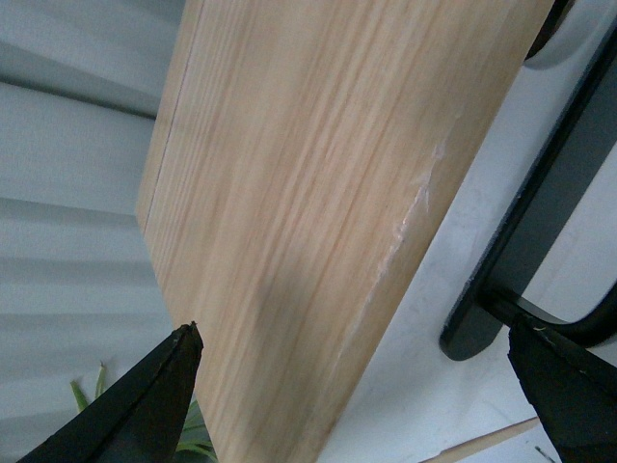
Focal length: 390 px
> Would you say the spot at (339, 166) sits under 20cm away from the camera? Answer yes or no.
Yes.
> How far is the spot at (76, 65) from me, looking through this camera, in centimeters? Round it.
About 28cm.
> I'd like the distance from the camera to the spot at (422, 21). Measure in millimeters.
About 91mm.
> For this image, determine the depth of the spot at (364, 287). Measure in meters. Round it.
About 0.09m.
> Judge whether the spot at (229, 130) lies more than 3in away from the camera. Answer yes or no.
Yes.
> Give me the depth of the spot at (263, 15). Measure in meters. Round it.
About 0.17m.
